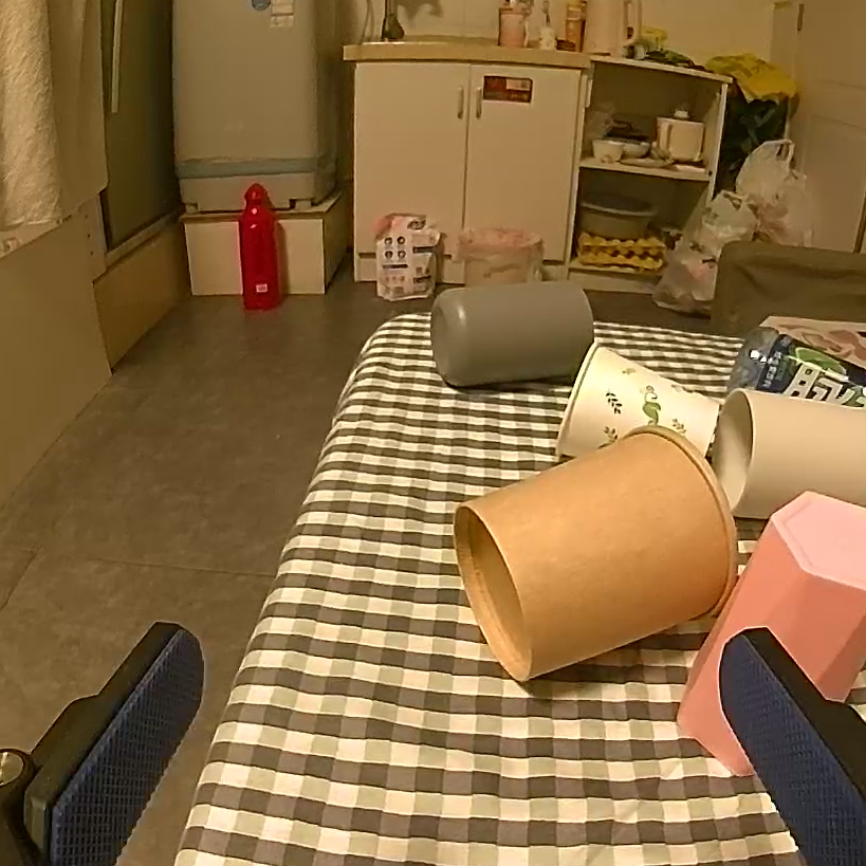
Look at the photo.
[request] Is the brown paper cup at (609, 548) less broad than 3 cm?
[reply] no
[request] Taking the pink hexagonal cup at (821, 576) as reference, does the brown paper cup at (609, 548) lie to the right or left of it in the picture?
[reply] left
